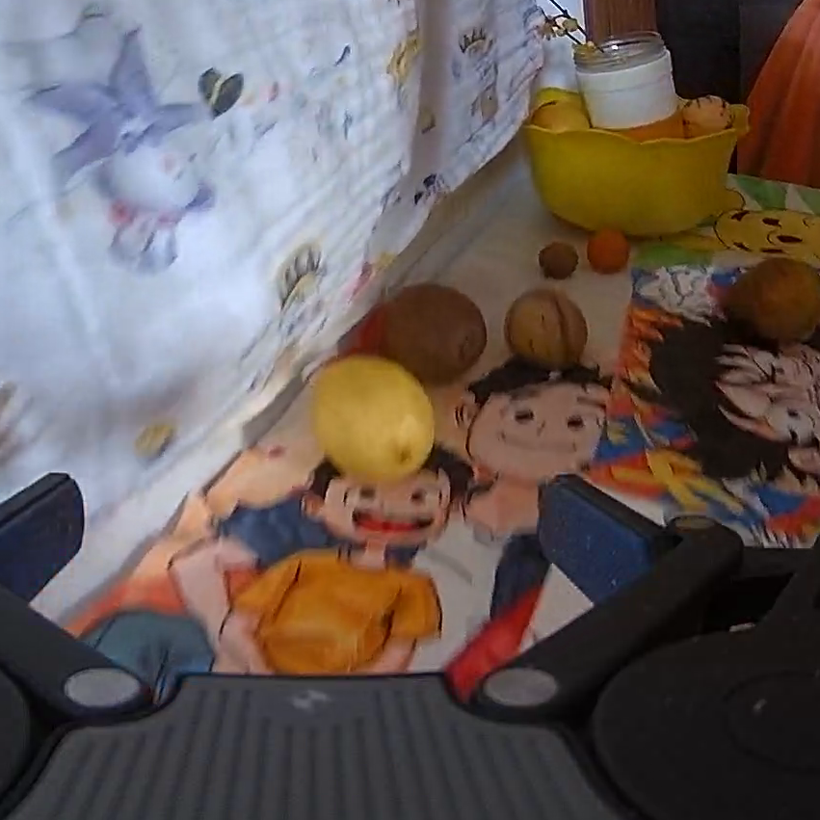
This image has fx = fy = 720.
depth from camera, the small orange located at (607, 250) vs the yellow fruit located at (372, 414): farther
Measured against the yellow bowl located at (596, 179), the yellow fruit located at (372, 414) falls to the left in the image.
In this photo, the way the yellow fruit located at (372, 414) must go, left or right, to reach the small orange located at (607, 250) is right.
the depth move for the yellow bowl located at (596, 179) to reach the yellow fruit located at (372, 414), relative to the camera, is closer
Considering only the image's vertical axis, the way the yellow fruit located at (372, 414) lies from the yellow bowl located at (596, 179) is down.
